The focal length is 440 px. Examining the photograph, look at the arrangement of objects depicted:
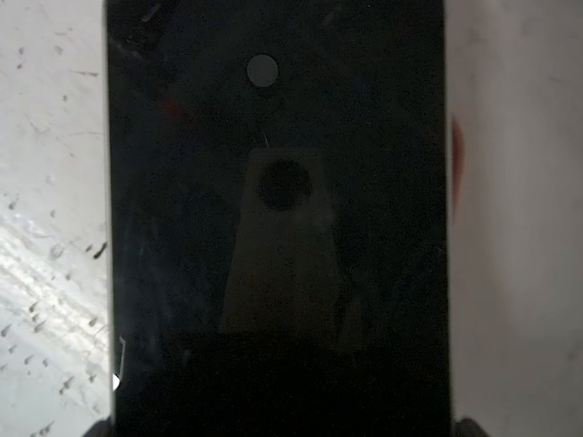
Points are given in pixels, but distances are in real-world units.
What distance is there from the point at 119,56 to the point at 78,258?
0.058 meters

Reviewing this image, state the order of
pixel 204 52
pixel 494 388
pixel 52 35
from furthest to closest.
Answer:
pixel 494 388 → pixel 52 35 → pixel 204 52

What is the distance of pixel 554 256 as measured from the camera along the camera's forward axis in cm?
12.9

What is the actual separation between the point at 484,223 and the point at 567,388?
0.054 meters

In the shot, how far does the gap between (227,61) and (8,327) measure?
92mm

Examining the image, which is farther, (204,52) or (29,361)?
(29,361)

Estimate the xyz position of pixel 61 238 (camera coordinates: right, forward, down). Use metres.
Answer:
(-0.062, 0.118, 0.005)

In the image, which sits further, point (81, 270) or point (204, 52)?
point (81, 270)

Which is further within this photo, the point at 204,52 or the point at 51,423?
the point at 51,423

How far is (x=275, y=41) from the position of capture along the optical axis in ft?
0.282

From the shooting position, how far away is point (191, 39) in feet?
0.280

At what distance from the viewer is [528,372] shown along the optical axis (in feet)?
0.435

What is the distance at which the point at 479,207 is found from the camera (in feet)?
0.411

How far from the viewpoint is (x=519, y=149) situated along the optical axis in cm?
12.4

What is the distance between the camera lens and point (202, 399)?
0.090 meters

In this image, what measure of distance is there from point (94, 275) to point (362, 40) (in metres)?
0.090

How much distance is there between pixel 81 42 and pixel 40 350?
0.259ft

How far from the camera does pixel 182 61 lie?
8.5cm

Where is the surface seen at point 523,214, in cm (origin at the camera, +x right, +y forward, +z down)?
(6.7, 12.6, -0.2)

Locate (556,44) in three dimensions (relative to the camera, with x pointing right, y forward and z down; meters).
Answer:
(0.075, 0.121, -0.046)

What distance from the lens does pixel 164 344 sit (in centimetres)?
8.9

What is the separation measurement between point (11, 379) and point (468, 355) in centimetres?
12.9

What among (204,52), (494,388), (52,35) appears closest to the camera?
(204,52)
